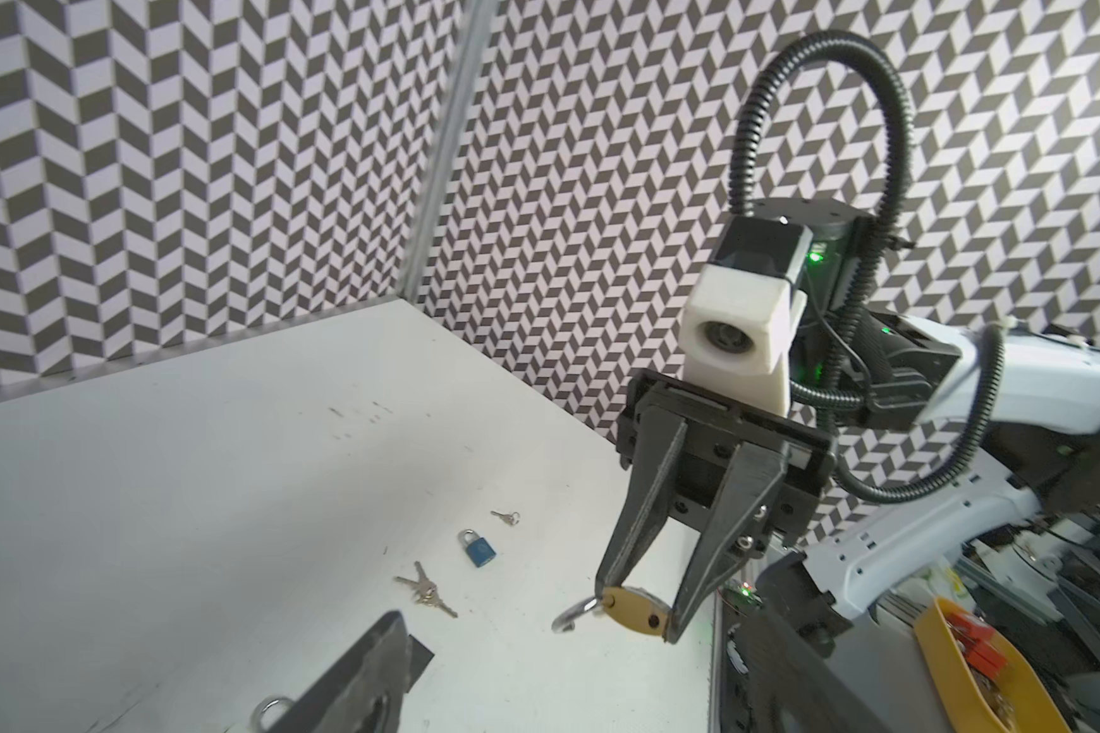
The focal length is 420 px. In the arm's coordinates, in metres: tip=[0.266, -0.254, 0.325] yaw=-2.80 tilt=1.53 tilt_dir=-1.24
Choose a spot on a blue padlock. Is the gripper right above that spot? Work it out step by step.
Blue padlock: at (480, 552)
Spot straight below the gripper: below the image
Gap right in the image ≈ 0.022 m
Gap up in the image ≈ 0.267 m
Image right, in the arm's axes = (cos(yaw), sin(yaw)) = (cos(-2.80), sin(-2.80)) = (-0.942, -0.335)
Image up, in the arm's axes = (-sin(yaw), cos(yaw)) = (0.335, -0.942)
Move = gap right * image right + gap up * image up = 0.022 * (-0.942, -0.335) + 0.267 * (0.335, -0.942) = (0.069, -0.259) m
New position = tip + move = (0.266, -0.254) + (0.069, -0.259) = (0.335, -0.513) m
Distance to move = sqrt(0.069^2 + (-0.259)^2) = 0.268 m
Lined up (within 0.02 m)? 0.268 >= 0.02, so no
